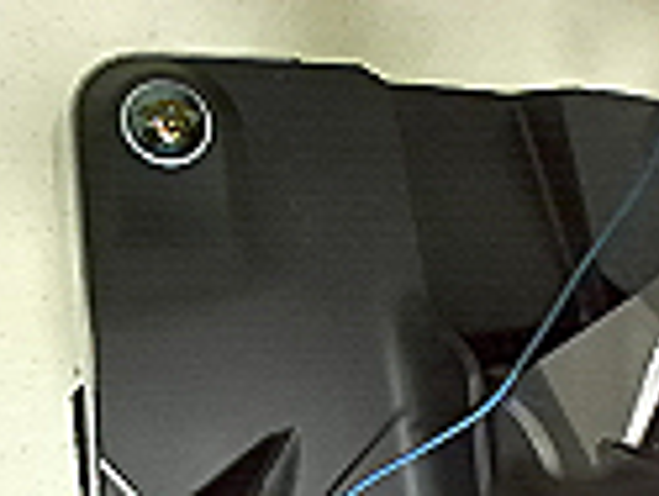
**Question:** Check: the point at (624,277) nearer than 64 cm to camera?
A) Yes
B) No
**Answer:** A

**Question:** Compute the depth of the point at (387,466) in camera coordinates.
A) 31 cm
B) 54 cm
C) 18 cm
**Answer:** A

**Question:** From this vantage point, how far off is the point at (624,113)?
A) 49 cm
B) 160 cm
C) 89 cm
D) 27 cm
**Answer:** A

**Question:** i need the depth for the point at (13,129)
A) 26 cm
B) 116 cm
C) 12 cm
D) 55 cm
**Answer:** D

**Question:** Give an estimate of the distance between the point at (123,398) and the point at (387,466).
A) 17 cm
B) 8 cm
**Answer:** A

**Question:** camera distance: the point at (123,398) less than the point at (366,240)?
A) No
B) Yes
**Answer:** B

**Question:** Checking: how far is the point at (292,308) from my camera right now?
A) 67 cm
B) 139 cm
C) 33 cm
D) 287 cm
**Answer:** C

